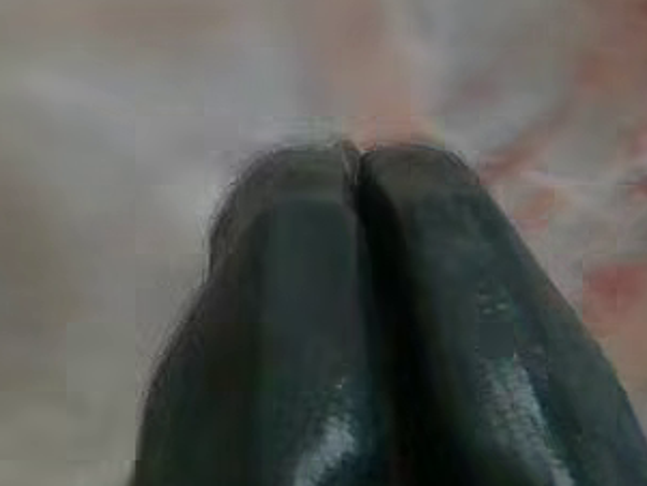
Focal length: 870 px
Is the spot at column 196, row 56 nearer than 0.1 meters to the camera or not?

no

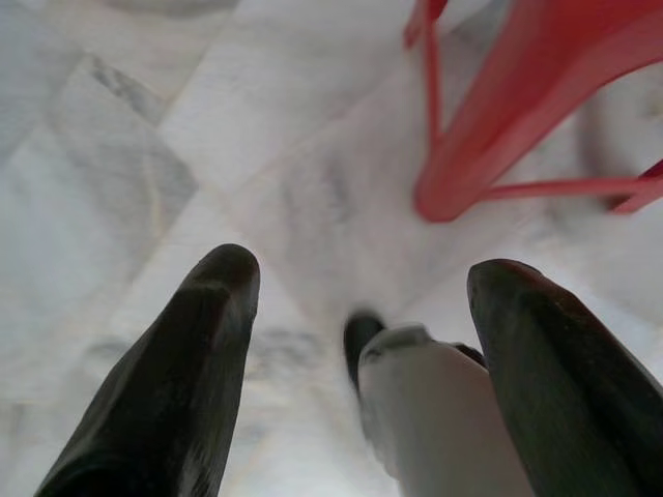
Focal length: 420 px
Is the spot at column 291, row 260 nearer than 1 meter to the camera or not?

yes

